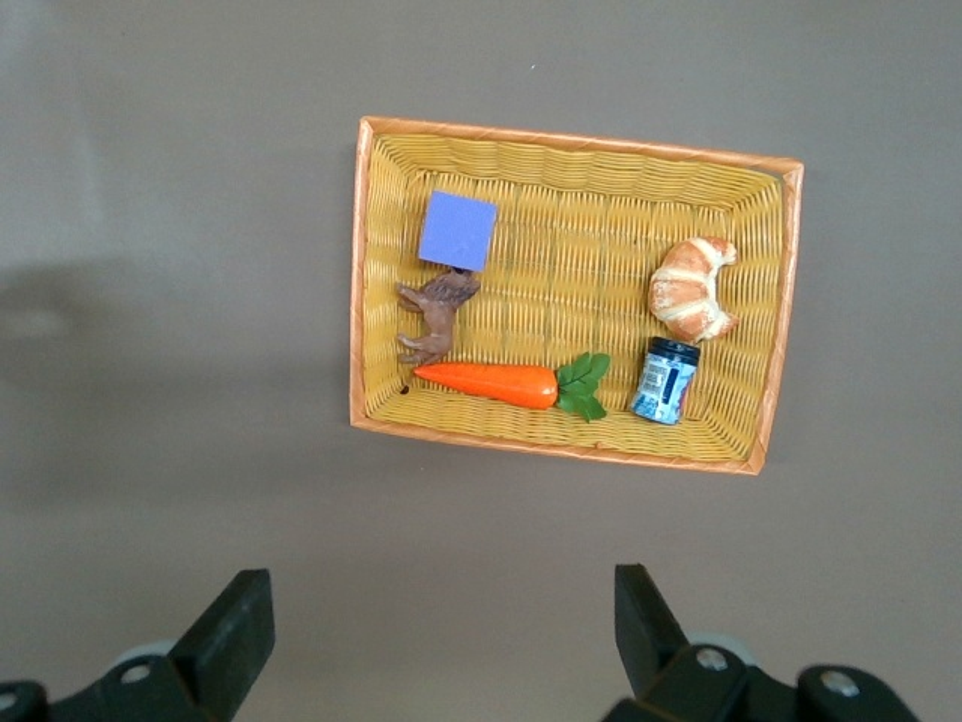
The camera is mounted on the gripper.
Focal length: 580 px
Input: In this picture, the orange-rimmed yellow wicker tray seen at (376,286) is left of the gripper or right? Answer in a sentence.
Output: Compared with the jaws, the orange-rimmed yellow wicker tray seen at (376,286) is off to the left.
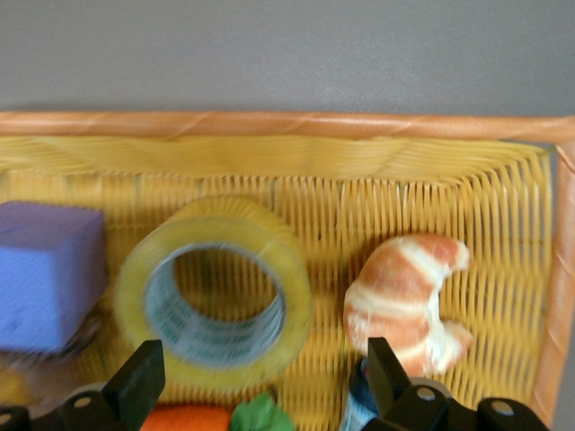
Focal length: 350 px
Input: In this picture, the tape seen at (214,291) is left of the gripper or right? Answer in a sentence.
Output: Compared with the jaws, the tape seen at (214,291) is off to the left.
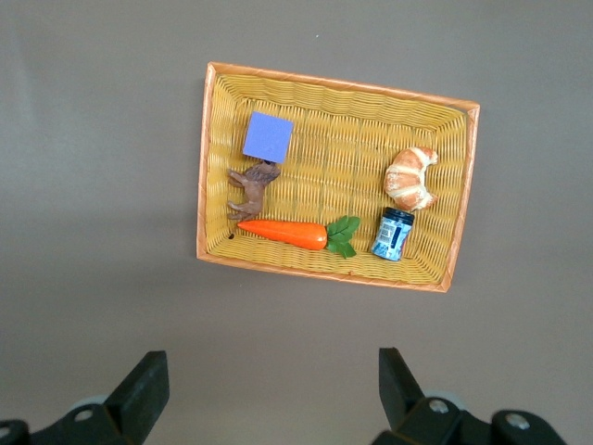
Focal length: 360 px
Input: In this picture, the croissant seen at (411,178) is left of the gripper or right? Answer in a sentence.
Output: Compared with the jaws, the croissant seen at (411,178) is off to the right.
